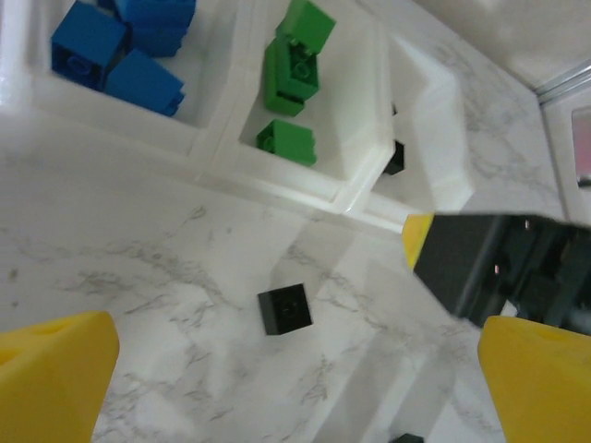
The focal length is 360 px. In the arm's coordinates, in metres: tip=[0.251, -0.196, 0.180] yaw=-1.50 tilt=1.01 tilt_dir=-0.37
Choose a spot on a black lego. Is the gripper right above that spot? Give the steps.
Black lego: pixel (284, 309)
Where the gripper would land: (148, 341)
Offset right in the image ≈ 0.088 m
Offset up in the image ≈ 0.025 m
Image right, in the arm's axes = (cos(yaw), sin(yaw)) = (cos(-1.50), sin(-1.50)) = (0.071, -0.997)
Image up, in the arm's axes = (-sin(yaw), cos(yaw)) = (0.997, 0.071)
Move = offset right × image right + offset up × image up = 0.088 × (0.071, -0.997) + 0.025 × (0.997, 0.071) = (0.031, -0.086) m
Target = tip + move = (0.251, -0.196) + (0.031, -0.086) = (0.282, -0.282) m
Length of the move = √(0.031² + (-0.086)²) = 0.091 m
Lined up (within 0.02 m)? 0.091 ≥ 0.02, so no
